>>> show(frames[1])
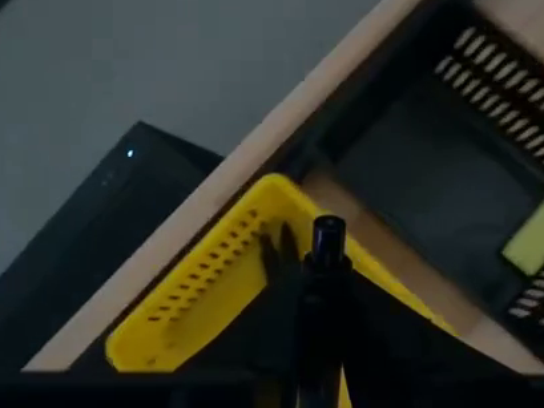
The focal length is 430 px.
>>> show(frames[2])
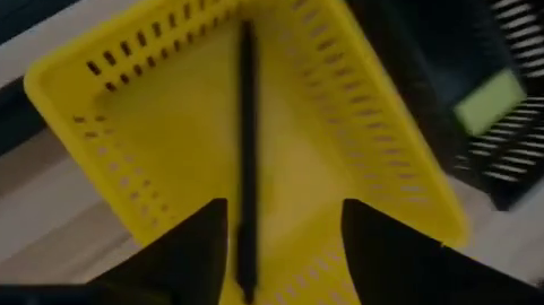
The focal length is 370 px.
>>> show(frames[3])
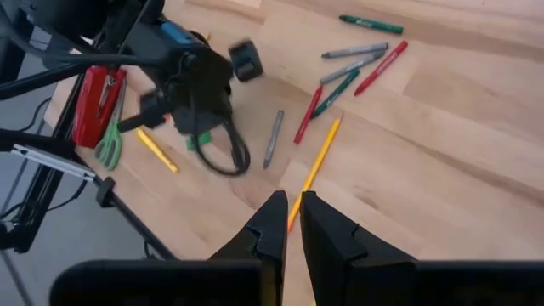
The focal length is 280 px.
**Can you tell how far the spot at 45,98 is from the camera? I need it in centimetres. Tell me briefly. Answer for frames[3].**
Maybe 72.8 cm.

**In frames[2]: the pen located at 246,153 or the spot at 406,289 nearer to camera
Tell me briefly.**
That would be the spot at 406,289.

